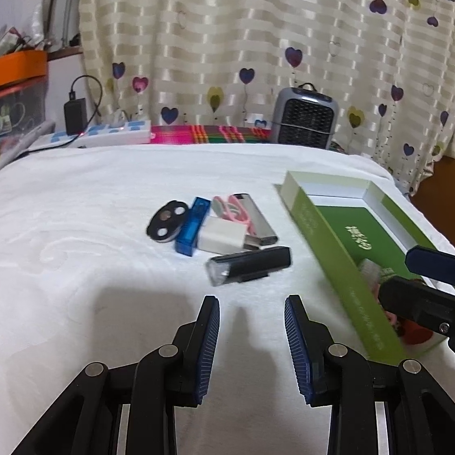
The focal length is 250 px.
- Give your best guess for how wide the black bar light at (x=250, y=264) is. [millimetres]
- Looks like 24 millimetres.
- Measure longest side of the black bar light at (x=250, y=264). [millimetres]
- 69 millimetres.
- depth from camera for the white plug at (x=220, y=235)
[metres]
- 0.214 metres.
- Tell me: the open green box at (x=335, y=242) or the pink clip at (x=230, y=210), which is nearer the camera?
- It looks like the open green box is nearer.
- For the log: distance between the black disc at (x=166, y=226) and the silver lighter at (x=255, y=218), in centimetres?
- approx 9.2 centimetres
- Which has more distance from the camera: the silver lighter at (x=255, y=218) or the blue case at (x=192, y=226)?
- It would be the silver lighter.
